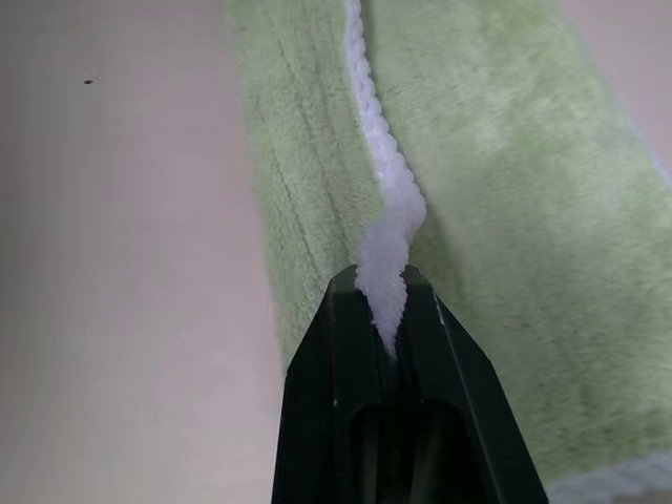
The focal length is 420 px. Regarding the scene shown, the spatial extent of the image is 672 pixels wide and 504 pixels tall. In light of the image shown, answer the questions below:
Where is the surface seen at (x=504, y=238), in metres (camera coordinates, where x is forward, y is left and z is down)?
(0.120, -0.050, -0.004)

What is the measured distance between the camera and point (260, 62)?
0.154 meters

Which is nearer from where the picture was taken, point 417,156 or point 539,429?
point 539,429

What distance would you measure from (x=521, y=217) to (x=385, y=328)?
0.255 ft

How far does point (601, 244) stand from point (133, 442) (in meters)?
0.144

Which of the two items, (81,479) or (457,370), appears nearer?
(457,370)

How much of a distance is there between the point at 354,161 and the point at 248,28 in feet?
0.276

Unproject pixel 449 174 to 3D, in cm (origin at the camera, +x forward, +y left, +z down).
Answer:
(12.9, -3.7, -2.4)

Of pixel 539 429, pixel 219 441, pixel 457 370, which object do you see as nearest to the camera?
pixel 457 370

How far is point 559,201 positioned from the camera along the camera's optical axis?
0.128 m

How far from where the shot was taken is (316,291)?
4.58 inches

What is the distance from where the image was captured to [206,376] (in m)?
0.120

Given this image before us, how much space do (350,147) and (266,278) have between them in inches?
1.82

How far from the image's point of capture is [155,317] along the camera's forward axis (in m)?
0.126

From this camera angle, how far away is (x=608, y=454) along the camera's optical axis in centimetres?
8.5

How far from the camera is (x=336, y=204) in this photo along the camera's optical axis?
11.6 cm

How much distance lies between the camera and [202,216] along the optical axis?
0.133 metres

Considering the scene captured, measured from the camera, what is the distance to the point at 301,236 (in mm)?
118

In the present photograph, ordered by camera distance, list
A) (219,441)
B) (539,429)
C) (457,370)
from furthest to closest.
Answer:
(219,441) > (539,429) > (457,370)

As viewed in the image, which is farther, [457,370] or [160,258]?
[160,258]

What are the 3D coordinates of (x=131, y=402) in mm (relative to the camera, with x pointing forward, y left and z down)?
(117, 56, 43)

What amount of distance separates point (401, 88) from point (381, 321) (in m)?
0.105

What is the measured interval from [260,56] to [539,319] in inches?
5.14
